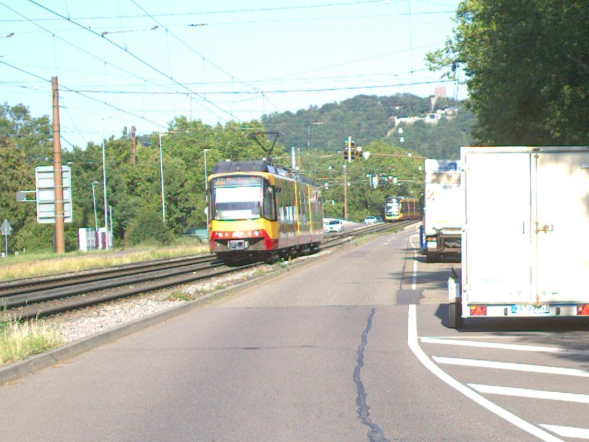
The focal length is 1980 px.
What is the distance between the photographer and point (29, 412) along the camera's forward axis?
1636cm

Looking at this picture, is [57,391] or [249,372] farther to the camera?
[249,372]

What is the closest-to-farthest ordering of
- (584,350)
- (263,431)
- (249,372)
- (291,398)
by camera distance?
(263,431)
(291,398)
(249,372)
(584,350)

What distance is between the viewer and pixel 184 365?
841 inches

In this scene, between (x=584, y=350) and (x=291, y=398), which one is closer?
(x=291, y=398)

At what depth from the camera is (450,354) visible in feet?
74.4

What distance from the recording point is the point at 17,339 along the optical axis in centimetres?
2169

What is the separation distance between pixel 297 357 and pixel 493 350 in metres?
2.41

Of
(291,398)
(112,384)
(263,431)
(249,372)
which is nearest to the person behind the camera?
(263,431)

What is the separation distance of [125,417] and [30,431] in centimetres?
104

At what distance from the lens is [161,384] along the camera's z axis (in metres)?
19.0

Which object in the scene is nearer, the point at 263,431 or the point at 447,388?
the point at 263,431

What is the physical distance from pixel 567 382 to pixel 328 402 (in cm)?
300

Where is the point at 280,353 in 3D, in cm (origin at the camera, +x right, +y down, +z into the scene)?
(-16, 154, 2331)

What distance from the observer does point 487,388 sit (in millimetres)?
18175

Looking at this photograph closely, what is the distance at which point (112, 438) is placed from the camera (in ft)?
47.0

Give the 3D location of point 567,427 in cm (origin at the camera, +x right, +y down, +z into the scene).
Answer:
(203, 153, 1469)

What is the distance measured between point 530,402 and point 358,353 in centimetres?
628

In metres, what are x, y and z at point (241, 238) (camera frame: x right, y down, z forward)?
(-1.92, 0.62, 72.63)

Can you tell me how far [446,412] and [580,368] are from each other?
4.89 meters

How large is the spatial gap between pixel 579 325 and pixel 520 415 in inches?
492

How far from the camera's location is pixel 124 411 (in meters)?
16.5

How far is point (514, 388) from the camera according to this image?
18.1m
